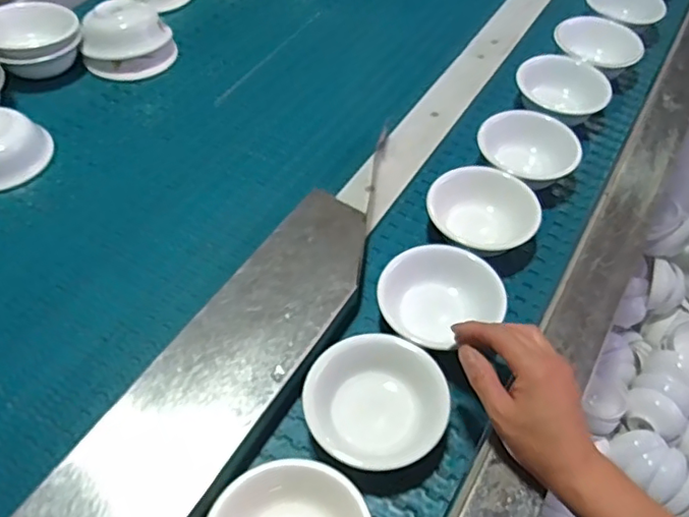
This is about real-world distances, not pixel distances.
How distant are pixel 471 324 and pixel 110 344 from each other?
0.32 metres

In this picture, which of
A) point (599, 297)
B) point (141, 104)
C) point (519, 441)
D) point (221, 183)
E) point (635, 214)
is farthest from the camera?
point (141, 104)

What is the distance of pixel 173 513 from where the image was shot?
403 mm

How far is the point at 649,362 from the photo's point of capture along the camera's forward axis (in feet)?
3.75

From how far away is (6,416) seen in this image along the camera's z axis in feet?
1.61

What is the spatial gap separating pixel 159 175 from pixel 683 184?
103.8cm

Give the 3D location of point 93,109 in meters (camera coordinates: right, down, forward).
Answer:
(-0.296, -0.175, 0.730)

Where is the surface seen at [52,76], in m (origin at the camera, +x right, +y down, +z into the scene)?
(-0.356, -0.220, 0.760)

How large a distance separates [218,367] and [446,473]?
202 millimetres

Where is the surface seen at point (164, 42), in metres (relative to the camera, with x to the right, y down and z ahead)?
(-0.227, -0.273, 0.784)

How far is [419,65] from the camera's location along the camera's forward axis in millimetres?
804

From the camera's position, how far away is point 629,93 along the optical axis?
2.603 ft

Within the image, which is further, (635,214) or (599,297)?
(635,214)

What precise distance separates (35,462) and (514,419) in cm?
36.8

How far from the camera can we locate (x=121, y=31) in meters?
0.76

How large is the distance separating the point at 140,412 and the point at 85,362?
107 mm

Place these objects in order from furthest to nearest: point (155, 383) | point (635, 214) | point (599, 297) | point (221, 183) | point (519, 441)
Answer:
point (221, 183) > point (635, 214) > point (599, 297) > point (155, 383) > point (519, 441)

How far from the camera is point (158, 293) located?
56.6 centimetres

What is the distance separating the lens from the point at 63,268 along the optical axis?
0.58 meters

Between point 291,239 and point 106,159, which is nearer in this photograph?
point 291,239

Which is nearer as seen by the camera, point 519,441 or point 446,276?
point 519,441

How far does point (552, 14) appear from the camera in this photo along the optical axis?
0.89m

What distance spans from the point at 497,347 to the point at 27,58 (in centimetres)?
65.6
